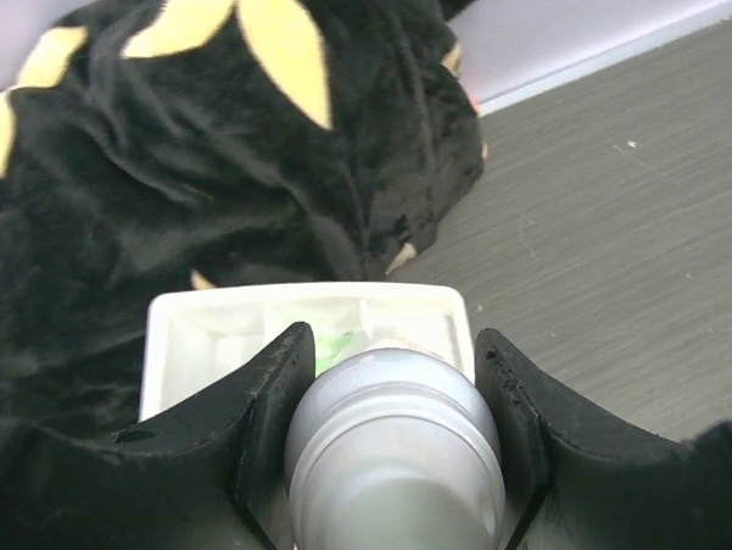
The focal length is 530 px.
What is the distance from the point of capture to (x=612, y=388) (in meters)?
0.49

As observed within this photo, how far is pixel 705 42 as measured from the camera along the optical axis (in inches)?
24.01

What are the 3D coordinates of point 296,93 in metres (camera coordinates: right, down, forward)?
(-0.040, -0.106, 0.311)

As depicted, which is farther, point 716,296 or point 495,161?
point 495,161

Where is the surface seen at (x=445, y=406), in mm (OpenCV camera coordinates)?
(14, 22, 88)

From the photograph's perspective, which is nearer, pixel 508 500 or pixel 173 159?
pixel 508 500

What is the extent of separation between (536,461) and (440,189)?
1.374ft

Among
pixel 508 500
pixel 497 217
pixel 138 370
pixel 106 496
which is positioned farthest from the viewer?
pixel 497 217

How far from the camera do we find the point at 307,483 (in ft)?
0.28

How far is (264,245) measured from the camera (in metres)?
0.35

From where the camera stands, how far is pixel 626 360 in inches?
19.51

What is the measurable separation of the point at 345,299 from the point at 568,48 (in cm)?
49.1

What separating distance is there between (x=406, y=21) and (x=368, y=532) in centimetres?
31.6

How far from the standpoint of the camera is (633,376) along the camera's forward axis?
48.9cm

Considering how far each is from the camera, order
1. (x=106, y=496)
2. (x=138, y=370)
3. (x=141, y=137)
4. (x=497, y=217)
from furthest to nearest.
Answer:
(x=497, y=217)
(x=138, y=370)
(x=141, y=137)
(x=106, y=496)

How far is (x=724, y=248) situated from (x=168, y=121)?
1.746 feet

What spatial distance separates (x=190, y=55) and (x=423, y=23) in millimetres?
148

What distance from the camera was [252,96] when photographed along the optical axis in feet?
1.01

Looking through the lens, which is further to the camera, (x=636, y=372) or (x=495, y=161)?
(x=495, y=161)

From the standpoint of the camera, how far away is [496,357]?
0.372 feet

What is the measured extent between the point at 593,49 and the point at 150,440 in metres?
0.69

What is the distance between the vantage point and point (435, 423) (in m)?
0.09

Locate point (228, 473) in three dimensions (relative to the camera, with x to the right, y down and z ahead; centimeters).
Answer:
(-1.9, 2.7, 7.4)
